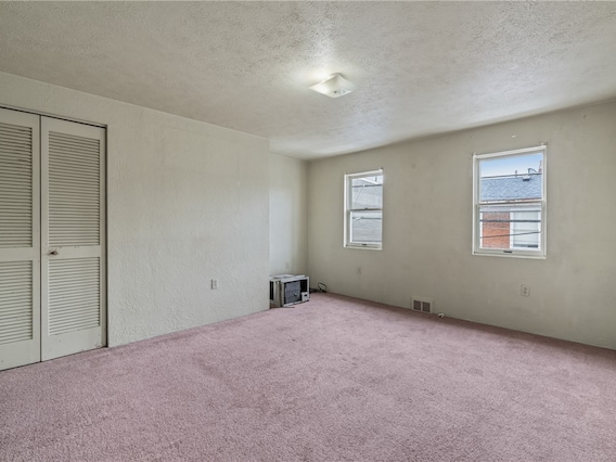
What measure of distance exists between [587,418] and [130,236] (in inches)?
155

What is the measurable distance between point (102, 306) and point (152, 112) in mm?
2026

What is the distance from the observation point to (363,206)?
5430 millimetres

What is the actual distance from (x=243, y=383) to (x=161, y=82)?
2.55 metres

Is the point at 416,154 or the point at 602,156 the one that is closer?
the point at 602,156

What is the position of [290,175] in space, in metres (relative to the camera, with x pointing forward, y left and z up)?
(5.86, 0.31, 0.99)

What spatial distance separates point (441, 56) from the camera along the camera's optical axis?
233 cm

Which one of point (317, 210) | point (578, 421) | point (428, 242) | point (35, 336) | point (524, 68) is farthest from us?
point (317, 210)

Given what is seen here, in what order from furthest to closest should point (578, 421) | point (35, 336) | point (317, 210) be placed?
point (317, 210) → point (35, 336) → point (578, 421)

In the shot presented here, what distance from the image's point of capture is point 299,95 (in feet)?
10.2

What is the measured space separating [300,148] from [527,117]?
9.79 ft

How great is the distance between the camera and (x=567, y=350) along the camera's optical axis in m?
3.05

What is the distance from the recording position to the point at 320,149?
205 inches

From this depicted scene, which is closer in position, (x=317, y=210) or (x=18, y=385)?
(x=18, y=385)

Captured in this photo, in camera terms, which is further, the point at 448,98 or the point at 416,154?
the point at 416,154

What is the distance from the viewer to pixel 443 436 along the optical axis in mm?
1826

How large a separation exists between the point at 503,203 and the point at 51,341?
4.80 m

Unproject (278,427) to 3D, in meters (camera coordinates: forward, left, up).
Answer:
(1.93, 0.17, -1.14)

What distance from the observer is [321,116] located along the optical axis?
145 inches

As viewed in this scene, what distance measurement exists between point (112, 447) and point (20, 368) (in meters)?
1.65

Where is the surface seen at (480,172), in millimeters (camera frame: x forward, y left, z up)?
(4051, -2161, 724)

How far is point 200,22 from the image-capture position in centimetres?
201

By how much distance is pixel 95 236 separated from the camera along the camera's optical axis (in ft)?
10.6
